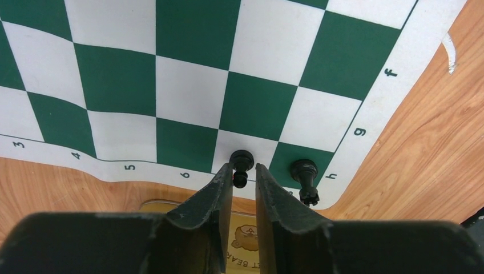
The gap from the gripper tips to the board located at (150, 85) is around 7.1 cm.
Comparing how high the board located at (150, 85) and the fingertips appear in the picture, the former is higher.
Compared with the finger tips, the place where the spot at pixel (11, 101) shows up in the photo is higher.
